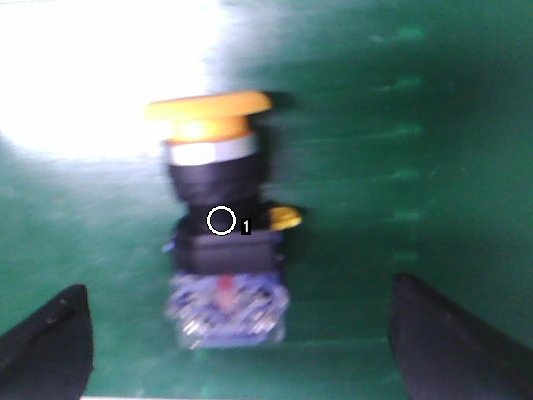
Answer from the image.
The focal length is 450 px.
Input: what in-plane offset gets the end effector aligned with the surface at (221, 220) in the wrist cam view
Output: 0.3 in left / 0.1 in up
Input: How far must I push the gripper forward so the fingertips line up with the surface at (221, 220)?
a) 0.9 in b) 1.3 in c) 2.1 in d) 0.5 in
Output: c
